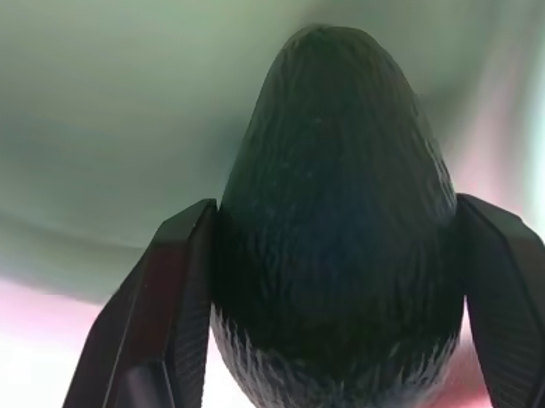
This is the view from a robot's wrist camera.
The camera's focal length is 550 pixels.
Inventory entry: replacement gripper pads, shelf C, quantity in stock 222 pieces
Query: How far away does the point at (59, 288) sit from the point where this was shot, in cm?
Result: 16.0 centimetres.
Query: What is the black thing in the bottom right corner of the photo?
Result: It is one of the gripper's fingers.
Query: the depth at the dark green avocado located at (334, 267), in cm?
Result: 9.9 centimetres.
Query: What depth does the camera see the point at (320, 146) at, in cm?
Result: 10.8 centimetres.
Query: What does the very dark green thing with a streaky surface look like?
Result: An avocado
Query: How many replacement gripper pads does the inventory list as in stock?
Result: The inventory lists 222 pieces in stock.
Query: What is the distance between the camera and the point at (493, 323), in cm?
Result: 9.8 centimetres.
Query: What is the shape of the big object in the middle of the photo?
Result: Rounded, narrower at the top
